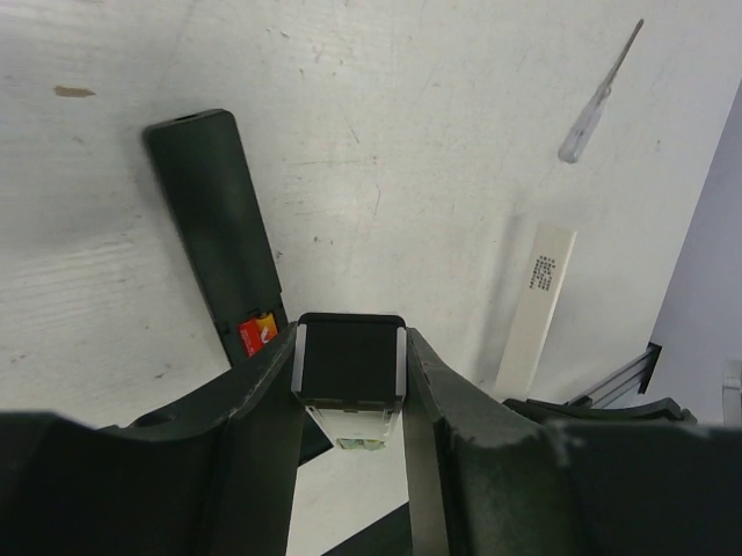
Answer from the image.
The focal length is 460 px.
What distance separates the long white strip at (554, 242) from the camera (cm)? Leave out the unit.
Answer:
35.4
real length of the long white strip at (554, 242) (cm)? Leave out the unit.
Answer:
14.9
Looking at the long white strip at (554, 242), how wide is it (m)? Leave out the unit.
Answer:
0.030
